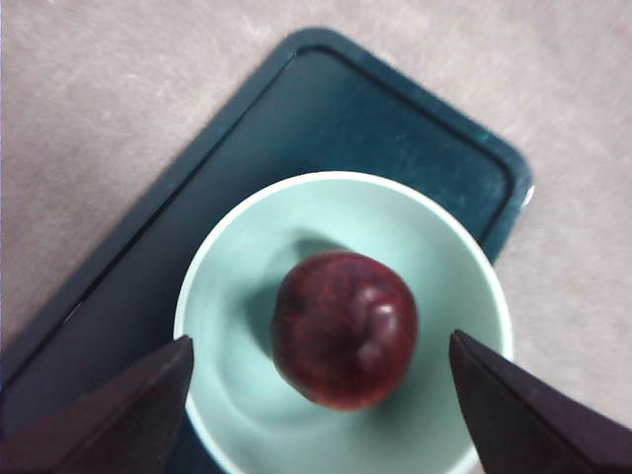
how wide is the dark maroon plum, more than 0.12 meters?
Answer: no
Looking at this photo, what's the depth of the dark tray?
Answer: 0.257 meters
What's the distance from my viewpoint to the pale green bowl?
Answer: 0.192 meters
